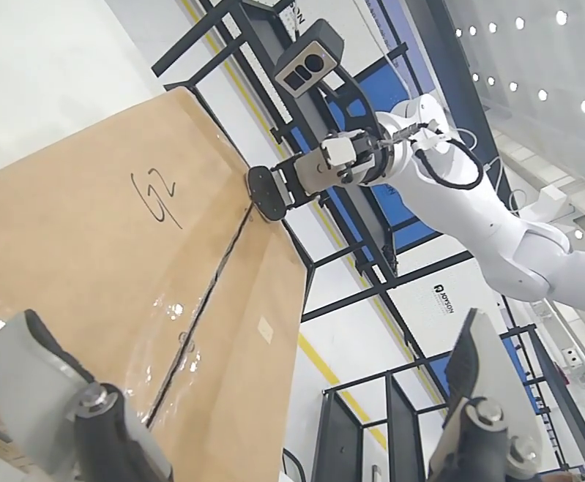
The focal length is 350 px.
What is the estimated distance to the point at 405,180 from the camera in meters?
0.455

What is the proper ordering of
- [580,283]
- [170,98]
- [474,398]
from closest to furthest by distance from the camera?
[474,398] < [170,98] < [580,283]

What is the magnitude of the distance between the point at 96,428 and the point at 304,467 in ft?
5.606

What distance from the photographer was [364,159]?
0.357 metres

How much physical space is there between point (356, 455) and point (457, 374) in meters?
1.987

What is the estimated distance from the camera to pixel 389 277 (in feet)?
3.247

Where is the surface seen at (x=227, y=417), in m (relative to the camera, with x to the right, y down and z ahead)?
(-0.041, 0.110, 0.206)

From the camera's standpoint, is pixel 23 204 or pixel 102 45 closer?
pixel 23 204

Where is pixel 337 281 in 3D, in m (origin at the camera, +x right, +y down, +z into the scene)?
(0.361, 0.325, 2.782)

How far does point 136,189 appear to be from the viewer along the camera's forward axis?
9.14 inches

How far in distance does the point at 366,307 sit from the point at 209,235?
289.0 cm

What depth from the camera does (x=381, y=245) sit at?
99.1 cm

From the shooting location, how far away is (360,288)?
3.103 metres

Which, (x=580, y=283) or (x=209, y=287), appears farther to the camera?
(x=580, y=283)

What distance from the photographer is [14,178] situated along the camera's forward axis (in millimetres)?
164

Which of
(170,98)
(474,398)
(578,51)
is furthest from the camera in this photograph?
(578,51)

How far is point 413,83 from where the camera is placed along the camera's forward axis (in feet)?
9.164

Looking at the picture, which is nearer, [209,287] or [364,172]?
[209,287]

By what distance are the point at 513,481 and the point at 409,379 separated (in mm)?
3401

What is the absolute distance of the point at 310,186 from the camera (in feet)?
1.248

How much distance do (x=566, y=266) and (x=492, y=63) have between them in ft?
19.866

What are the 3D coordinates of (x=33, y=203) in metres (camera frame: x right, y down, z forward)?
(-0.121, -0.018, 0.165)

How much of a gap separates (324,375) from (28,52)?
1910 millimetres
